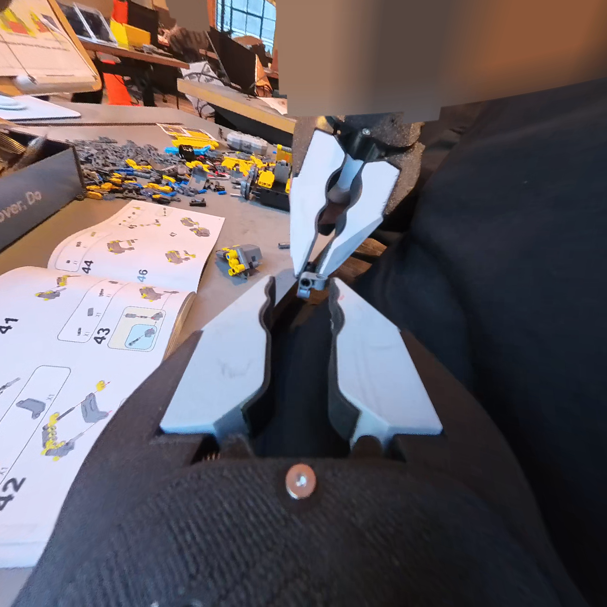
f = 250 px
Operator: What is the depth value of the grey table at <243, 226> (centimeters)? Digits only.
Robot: 38.1
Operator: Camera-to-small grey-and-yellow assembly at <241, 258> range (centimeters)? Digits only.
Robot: 27.7
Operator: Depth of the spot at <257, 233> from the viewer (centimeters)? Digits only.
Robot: 37.7
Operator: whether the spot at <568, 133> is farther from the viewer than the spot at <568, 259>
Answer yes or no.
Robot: Yes.
